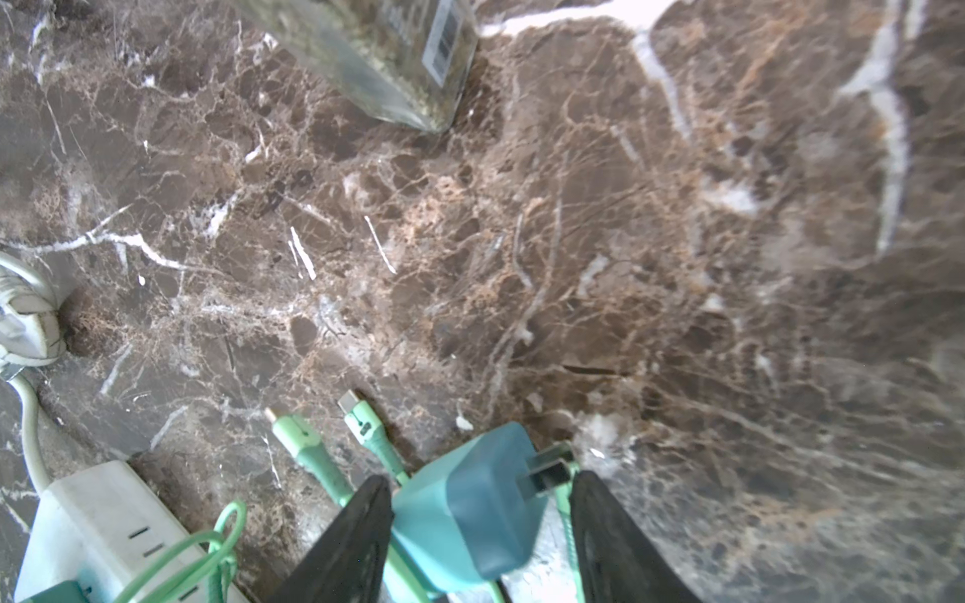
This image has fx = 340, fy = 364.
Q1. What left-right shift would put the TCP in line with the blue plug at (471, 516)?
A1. 0.002 m to the left

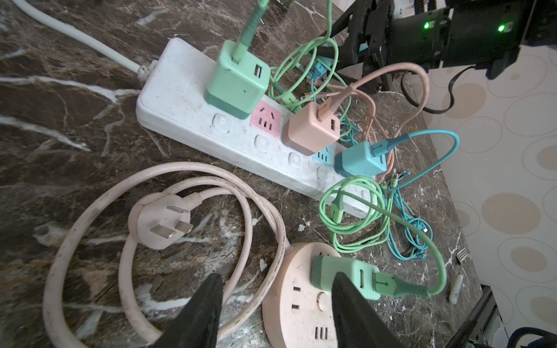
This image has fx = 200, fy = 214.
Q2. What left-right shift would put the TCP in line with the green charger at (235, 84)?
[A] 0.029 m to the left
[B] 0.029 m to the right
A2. [A] 0.029 m to the left

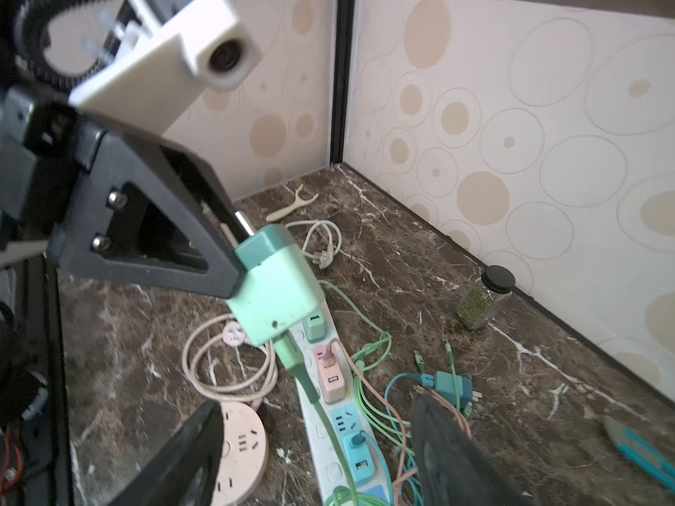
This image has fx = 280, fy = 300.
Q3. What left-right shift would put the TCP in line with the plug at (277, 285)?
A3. 0.017 m to the left

